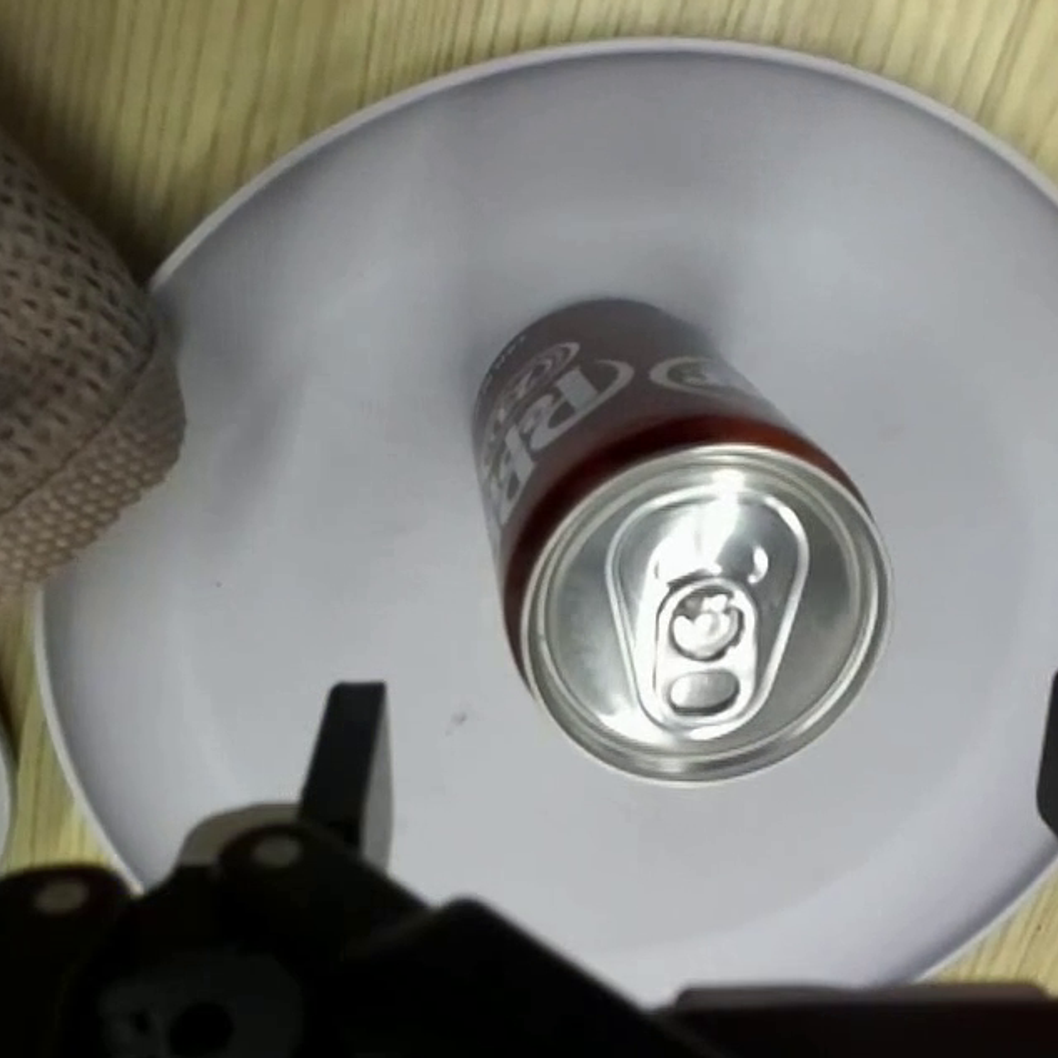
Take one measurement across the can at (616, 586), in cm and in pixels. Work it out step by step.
Real size ≈ 5.2 cm
Endpoints: (524, 679), (783, 419)
Apparent size = √((783 − 524)² + (679 − 419)²) = 367 px
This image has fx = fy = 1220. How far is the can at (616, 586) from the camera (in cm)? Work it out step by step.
Distance = focal length × real size ÷ apparent size = 1220 × 5.2 ÷ 367 = 17.3 cm
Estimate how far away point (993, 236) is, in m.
0.25
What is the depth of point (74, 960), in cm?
9.6
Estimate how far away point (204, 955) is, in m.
0.10
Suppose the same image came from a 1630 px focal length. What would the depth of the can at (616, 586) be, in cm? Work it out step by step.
Distance = focal length × real size ÷ apparent size = 1630 × 5.2 ÷ 367 = 23.1 cm
